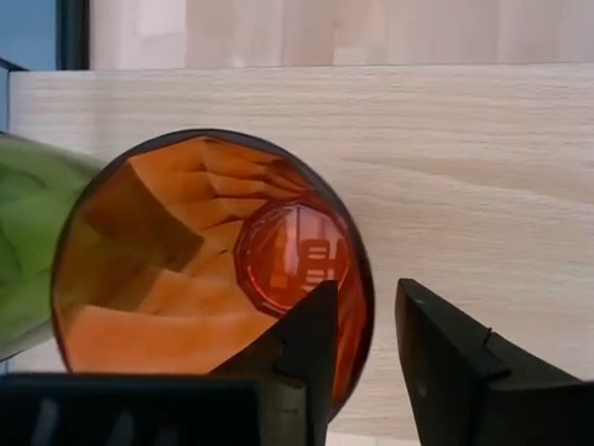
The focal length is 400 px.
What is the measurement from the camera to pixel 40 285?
0.132 meters

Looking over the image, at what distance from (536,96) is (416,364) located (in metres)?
0.172

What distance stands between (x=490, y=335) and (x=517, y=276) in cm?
15.1

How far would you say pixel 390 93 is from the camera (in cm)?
20.8

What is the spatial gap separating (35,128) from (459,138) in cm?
24.8

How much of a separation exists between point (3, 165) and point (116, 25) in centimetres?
34.3

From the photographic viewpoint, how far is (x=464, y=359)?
0.060 metres

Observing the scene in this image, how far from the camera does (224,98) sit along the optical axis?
0.751ft

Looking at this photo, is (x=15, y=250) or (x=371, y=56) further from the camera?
(x=371, y=56)

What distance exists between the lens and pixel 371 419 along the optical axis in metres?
0.213

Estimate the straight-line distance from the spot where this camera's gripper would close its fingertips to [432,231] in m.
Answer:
0.111

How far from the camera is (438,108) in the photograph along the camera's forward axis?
20.3 centimetres

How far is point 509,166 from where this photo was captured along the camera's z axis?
19.5 cm

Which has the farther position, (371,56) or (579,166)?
(371,56)

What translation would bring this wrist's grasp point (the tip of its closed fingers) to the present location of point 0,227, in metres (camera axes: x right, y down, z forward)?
(-0.098, -0.019, 0.005)

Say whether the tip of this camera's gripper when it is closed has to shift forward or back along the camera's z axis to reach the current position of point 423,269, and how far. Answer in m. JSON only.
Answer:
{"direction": "forward", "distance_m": 0.098}

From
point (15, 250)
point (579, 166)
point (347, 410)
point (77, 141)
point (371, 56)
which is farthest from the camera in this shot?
point (371, 56)

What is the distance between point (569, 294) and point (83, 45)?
449mm

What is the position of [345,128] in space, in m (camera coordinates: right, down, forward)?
(0.027, -0.051, 0.214)

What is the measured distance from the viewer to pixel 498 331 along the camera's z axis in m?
0.198

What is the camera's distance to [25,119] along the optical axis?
25.6 centimetres

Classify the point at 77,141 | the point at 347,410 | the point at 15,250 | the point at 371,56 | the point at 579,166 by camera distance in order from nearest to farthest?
1. the point at 15,250
2. the point at 579,166
3. the point at 347,410
4. the point at 77,141
5. the point at 371,56

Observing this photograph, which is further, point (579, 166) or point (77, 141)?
point (77, 141)

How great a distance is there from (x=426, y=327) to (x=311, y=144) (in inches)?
6.18

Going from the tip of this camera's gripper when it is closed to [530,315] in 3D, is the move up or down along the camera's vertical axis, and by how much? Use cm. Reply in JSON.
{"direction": "down", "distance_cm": 2.7}

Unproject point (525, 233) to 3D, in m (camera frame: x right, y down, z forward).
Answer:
(0.116, 0.005, 0.194)

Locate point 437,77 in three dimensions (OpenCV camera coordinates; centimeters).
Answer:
(7.3, -7.6, 20.2)
